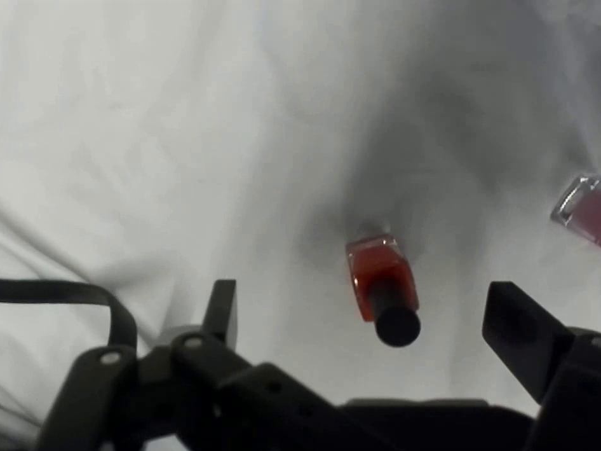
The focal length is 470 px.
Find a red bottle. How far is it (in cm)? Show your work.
Location: (384, 285)
Edge pixels: (356, 299), (414, 284)
Apparent span = √((414 - 356)² + (299 - 284)²) = 60 px
True span ≈ 2.8 cm
Depth = focal length · true span / apparent span = 470 · 2.8 / 60 = 21.9 cm
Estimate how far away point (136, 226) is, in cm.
26.2
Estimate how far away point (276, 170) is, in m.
0.25
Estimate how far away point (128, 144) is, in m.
0.25
